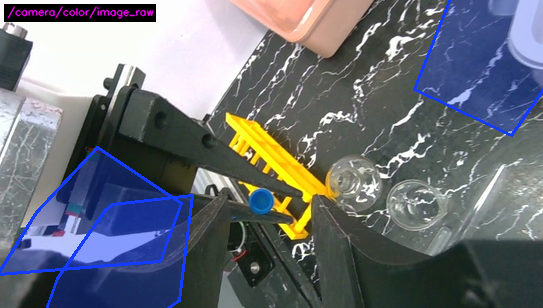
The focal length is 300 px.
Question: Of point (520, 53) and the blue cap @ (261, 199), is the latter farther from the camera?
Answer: No

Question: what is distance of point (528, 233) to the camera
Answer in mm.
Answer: Roughly 319 millimetres

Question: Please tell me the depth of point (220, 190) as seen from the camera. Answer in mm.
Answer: Roughly 637 millimetres

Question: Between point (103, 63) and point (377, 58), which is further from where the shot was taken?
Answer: Point (103, 63)

